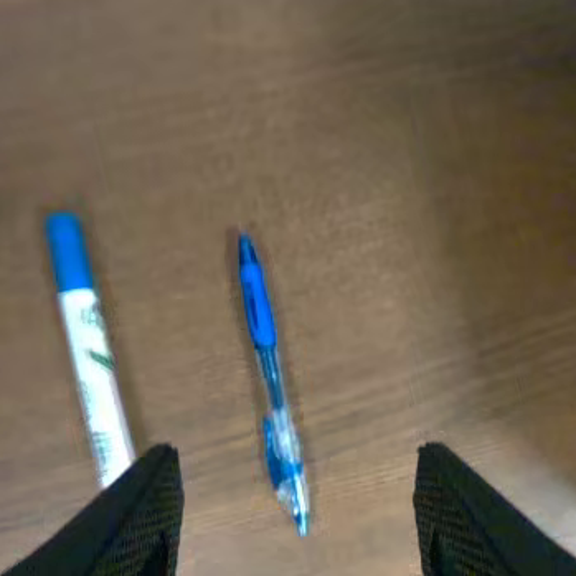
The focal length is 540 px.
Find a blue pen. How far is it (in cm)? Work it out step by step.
Location: (279, 433)
Edges: (239, 237), (298, 533)
Span in the image = √((298 − 239)² + (533 − 237)²) = 302 px
Actual span ≈ 14.7 cm
Depth = focal length × actual span ÷ span in the image = 540 × 14.7 ÷ 302 = 26.3 cm
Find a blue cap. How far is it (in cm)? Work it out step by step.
Location: (70, 263)
Edges: (61, 211), (75, 287)
Span in the image = √((75 − 61)² + (287 − 211)²) = 77 px
Actual span ≈ 3.9 cm
Depth = focal length × actual span ÷ span in the image = 540 × 3.9 ÷ 77 = 27.4 cm
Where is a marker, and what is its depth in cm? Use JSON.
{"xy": [78, 296], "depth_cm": 25.5}
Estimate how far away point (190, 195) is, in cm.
27.4
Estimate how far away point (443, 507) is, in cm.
7.8
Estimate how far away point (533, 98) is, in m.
0.28
